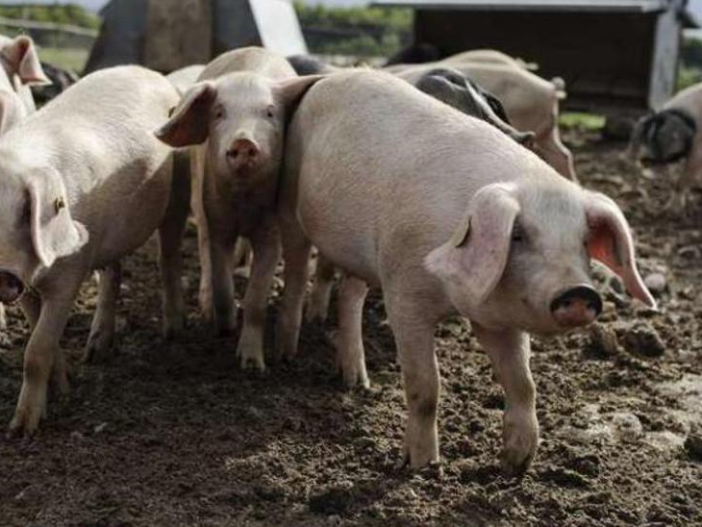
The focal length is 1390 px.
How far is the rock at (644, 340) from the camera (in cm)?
655.9
